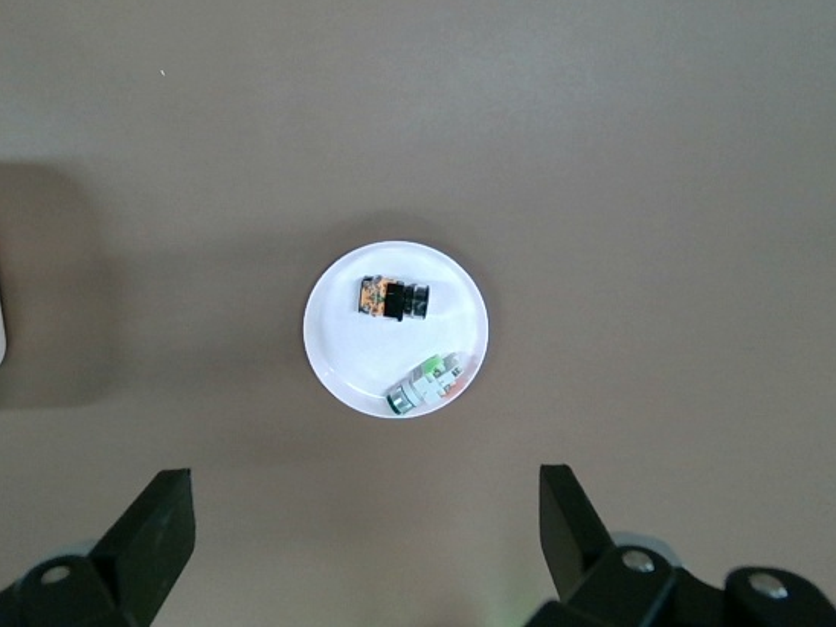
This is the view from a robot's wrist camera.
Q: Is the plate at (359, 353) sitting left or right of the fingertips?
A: left
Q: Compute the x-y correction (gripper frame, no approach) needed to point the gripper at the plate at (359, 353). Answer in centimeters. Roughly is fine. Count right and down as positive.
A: [-3, 8]
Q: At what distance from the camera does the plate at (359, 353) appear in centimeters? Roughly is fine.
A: 61
